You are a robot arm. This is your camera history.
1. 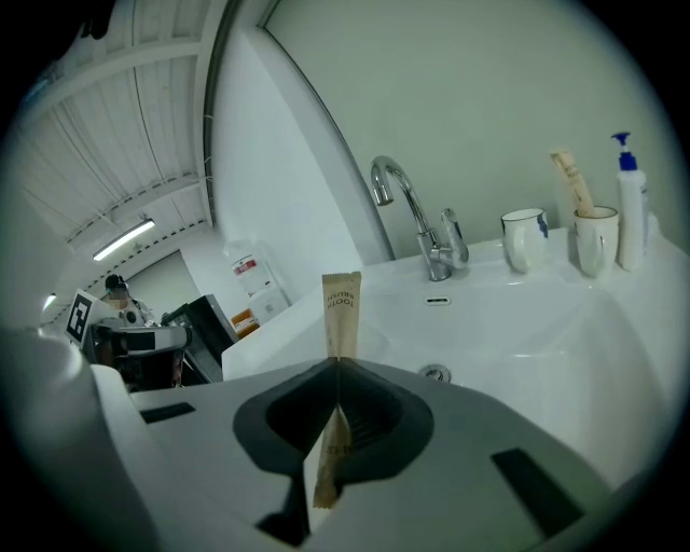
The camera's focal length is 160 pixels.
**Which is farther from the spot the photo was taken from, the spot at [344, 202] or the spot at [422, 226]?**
the spot at [344, 202]

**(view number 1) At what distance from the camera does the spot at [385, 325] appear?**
roughly 40.6 centimetres

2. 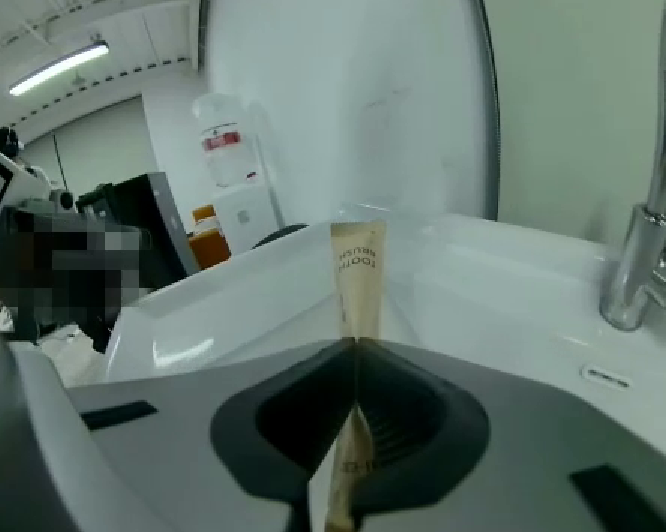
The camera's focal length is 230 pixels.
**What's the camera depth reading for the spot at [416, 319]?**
roughly 25.2 centimetres

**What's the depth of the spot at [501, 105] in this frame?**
roughly 25.9 centimetres

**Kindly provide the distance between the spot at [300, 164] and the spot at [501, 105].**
roughly 60.2 centimetres

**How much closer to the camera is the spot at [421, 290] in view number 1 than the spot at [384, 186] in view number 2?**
6.6 centimetres

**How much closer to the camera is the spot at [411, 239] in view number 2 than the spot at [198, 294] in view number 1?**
251.9 centimetres

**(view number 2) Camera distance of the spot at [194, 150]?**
roughly 291.3 centimetres

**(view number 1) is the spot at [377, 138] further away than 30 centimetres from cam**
yes

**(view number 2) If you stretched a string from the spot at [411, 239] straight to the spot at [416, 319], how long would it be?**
roughly 13.6 centimetres

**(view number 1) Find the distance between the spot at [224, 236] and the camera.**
roughly 276.2 centimetres

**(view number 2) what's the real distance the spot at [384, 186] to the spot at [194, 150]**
roughly 368.0 centimetres

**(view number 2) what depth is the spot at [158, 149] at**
roughly 266.2 centimetres

